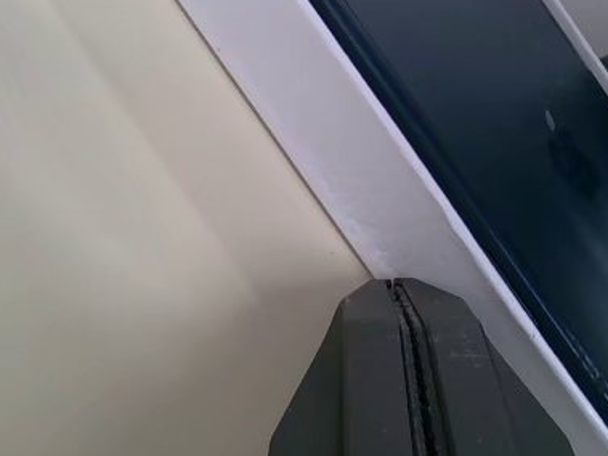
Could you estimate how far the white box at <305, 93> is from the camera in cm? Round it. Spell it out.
Ten centimetres
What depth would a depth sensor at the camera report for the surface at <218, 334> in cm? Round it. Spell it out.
Ten centimetres
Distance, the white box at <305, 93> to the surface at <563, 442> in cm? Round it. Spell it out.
Six centimetres
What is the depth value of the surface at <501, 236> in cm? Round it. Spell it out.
Nine centimetres
